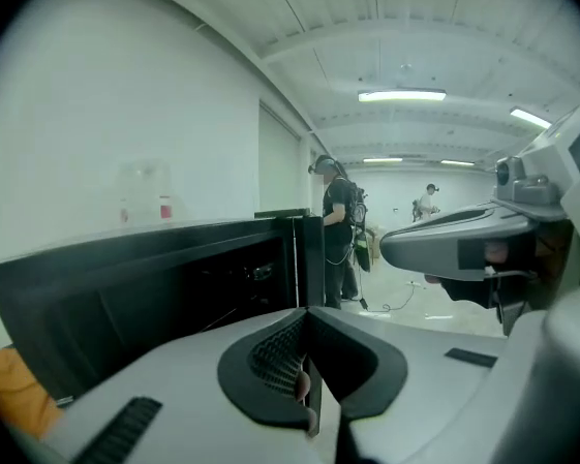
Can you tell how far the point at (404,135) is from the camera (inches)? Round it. The point at (404,135) sits about 113 inches away.
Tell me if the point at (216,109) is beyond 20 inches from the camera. yes
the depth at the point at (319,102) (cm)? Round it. About 217 centimetres.
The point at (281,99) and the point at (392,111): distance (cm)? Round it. Roughly 184 centimetres.
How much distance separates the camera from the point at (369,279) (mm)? The depth is 2211 millimetres.
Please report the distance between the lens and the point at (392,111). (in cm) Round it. About 193 centimetres from the camera.
